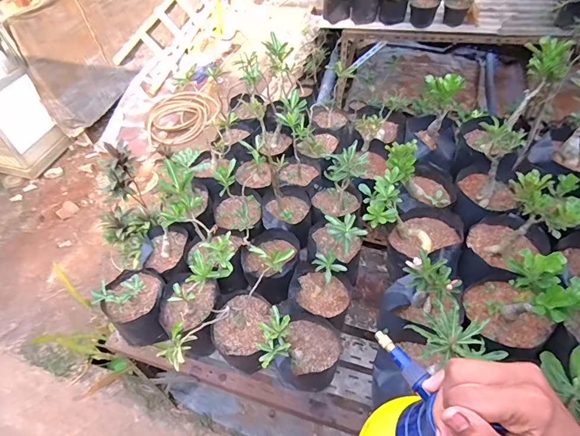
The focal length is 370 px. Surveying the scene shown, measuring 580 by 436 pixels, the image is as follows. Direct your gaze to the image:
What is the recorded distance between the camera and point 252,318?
0.91 meters

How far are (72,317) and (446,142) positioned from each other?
1757 millimetres

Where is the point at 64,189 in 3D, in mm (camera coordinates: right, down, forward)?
(-1370, -175, 2254)

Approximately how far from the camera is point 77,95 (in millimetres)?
2325

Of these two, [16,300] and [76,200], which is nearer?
[16,300]

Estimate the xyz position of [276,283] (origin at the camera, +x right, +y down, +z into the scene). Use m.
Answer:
(-0.039, 0.185, 1.043)

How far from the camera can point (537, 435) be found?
0.23 meters

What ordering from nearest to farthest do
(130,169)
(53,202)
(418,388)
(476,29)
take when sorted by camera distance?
(418,388) < (130,169) < (476,29) < (53,202)

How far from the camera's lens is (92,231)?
2038 mm

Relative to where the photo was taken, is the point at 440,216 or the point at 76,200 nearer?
the point at 440,216

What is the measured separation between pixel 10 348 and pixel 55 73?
1.53m

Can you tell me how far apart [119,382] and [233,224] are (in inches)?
34.44

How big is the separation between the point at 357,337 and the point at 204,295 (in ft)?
1.40

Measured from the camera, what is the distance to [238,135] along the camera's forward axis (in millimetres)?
1348

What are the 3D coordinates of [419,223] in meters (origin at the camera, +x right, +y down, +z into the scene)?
(0.369, 0.016, 1.056)

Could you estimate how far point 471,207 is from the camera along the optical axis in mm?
1019

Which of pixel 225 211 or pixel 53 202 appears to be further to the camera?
pixel 53 202

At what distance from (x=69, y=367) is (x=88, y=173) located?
1.28m

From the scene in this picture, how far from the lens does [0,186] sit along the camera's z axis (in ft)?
7.44

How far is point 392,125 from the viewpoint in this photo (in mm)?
1301

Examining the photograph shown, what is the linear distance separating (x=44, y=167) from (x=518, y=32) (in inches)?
112.78

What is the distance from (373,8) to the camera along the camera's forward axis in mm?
2041

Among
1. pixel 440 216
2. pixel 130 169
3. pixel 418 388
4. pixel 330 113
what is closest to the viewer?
pixel 418 388
